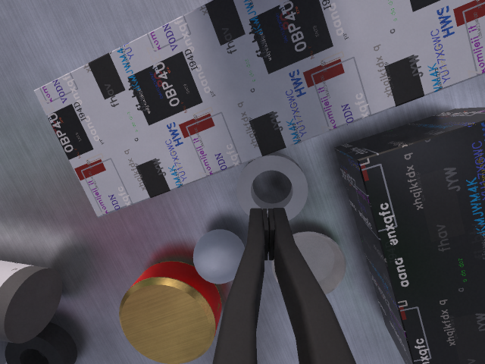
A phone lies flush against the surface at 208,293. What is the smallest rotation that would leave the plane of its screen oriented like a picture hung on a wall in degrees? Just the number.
0
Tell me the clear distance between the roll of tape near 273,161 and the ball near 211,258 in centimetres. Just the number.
2.0
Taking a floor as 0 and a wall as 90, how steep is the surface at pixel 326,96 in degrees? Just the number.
0
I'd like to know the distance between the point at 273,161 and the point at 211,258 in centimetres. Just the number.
8.5
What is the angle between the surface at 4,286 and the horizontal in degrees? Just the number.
59
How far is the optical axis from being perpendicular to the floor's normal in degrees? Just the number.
75
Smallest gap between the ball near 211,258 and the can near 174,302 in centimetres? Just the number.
1.1
